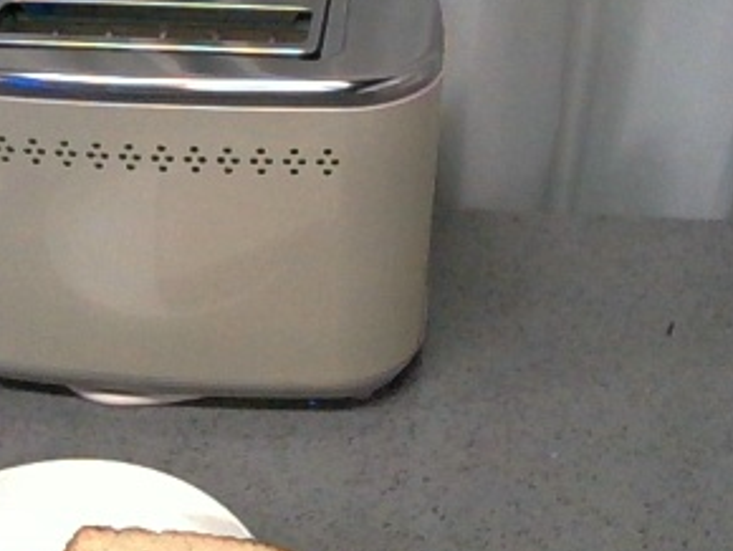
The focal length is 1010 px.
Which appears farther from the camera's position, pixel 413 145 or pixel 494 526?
pixel 494 526

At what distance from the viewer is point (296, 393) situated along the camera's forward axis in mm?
486

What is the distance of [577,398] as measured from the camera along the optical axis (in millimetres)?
512

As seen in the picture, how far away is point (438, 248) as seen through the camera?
0.609 metres

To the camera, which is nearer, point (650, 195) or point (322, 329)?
point (322, 329)

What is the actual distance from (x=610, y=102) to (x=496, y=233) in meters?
0.119

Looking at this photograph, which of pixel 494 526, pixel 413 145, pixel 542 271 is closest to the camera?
pixel 413 145

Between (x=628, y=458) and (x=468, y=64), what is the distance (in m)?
0.249

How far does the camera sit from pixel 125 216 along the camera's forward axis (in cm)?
42.0

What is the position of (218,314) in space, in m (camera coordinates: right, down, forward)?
(-0.067, 0.017, 0.453)

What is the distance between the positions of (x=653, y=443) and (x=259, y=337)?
19.1cm

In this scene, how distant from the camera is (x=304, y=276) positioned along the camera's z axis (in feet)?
1.438

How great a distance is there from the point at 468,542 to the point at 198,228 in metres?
0.174

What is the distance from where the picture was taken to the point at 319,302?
17.59 inches

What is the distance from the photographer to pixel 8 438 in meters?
0.480

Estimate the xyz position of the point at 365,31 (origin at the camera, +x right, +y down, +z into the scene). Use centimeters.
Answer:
(-0.1, -10.4, 42.2)

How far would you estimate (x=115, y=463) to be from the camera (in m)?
0.443

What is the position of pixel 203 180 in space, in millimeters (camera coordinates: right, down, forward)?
(-67, -39, 407)

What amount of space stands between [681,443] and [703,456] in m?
0.011

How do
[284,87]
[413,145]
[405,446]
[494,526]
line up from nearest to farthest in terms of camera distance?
1. [284,87]
2. [413,145]
3. [494,526]
4. [405,446]

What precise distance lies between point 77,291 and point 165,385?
0.066 metres

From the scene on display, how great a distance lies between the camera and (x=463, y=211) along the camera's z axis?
64.3cm

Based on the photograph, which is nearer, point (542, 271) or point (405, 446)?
point (405, 446)
